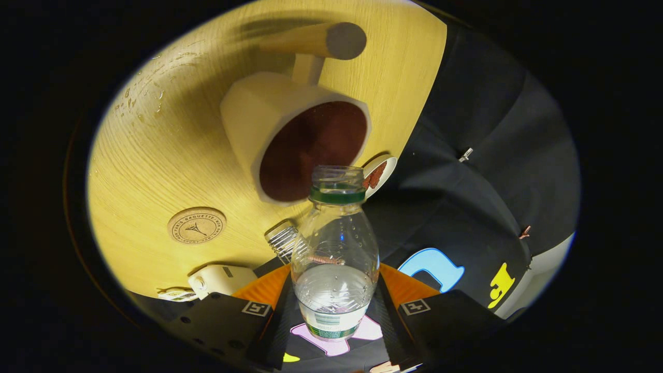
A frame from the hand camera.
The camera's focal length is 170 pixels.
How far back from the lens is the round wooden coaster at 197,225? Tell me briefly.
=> The round wooden coaster at 197,225 sits about 19.8 cm away.
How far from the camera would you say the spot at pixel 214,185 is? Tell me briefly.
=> 18.3 cm, roughly.
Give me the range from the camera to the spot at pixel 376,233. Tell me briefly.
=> 61.2 cm from the camera.
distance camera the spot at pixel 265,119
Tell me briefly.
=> 6.0 cm, roughly.
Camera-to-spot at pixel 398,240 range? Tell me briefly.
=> It's roughly 59.3 cm from the lens.
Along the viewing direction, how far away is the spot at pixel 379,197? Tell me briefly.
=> The spot at pixel 379,197 sits about 70.1 cm away.
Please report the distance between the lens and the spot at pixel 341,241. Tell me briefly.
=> Maybe 9.1 cm.
